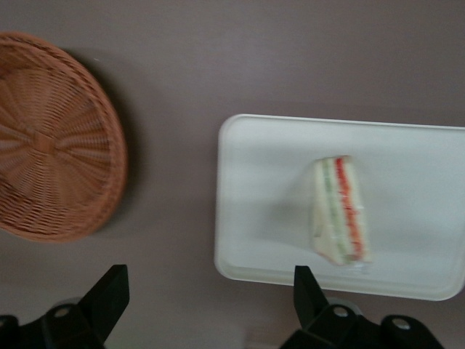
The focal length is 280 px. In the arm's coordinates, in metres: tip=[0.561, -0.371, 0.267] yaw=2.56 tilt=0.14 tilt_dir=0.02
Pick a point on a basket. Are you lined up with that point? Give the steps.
Basket: at (63, 158)
Spot straight below the gripper: (245, 170)
Offset right in the image ~ -0.284 m
Offset up in the image ~ 0.018 m
Image right, in the arm's axes = (cos(yaw), sin(yaw)) = (cos(2.56), sin(2.56)) = (-0.836, 0.549)
Image up, in the arm's axes = (-sin(yaw), cos(yaw)) = (-0.549, -0.836)
Move = offset right * image right + offset up * image up = -0.284 * (-0.836, 0.549) + 0.018 * (-0.549, -0.836) = (0.228, -0.171) m
Goal = tip + move = (0.561, -0.371) + (0.228, -0.171) = (0.789, -0.542) m
Distance to move = sqrt(0.228**2 + (-0.171)**2) = 0.285 m
Lined up (within 0.02 m)? 0.285 >= 0.02, so no
